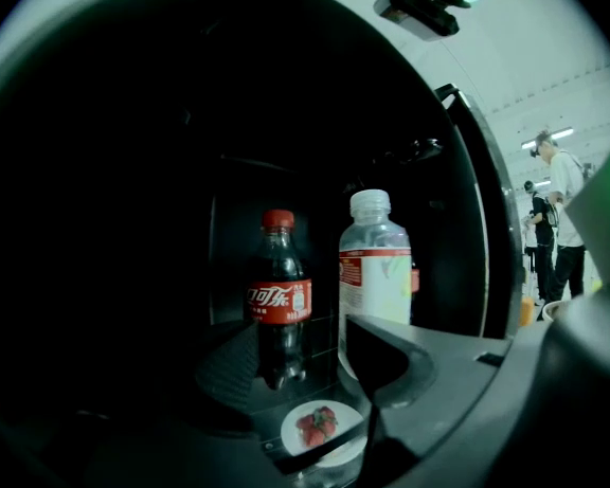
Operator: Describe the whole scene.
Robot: The gripper is reaching into a dark compartment where a red-labelled cola bottle and a clear bottle with a white cap stand side by side. In front of them is a white plate with small red items that look like strawberries. On the right, beyond the opening, people are standing in a bright room.
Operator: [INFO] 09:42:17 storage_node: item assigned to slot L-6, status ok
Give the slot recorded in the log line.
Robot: L-6
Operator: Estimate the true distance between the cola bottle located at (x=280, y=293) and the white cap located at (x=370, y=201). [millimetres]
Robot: ~113 millimeters
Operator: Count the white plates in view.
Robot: There is one white plate.
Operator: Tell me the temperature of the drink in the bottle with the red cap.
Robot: Can't tell from the photo.
